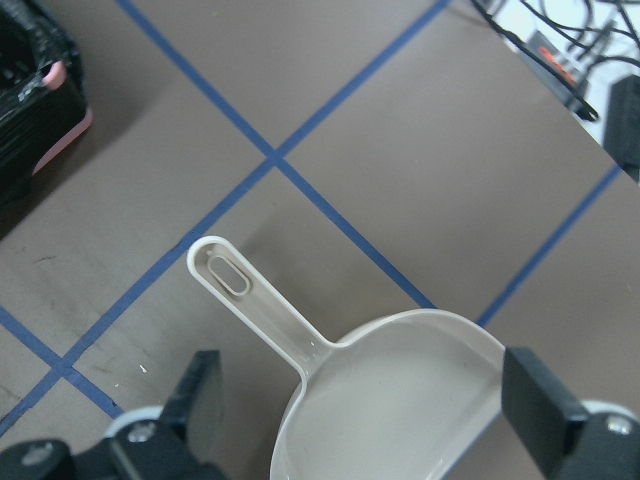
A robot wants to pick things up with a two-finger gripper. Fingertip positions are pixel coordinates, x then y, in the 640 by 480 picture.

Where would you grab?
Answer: [[417, 341], [422, 295]]

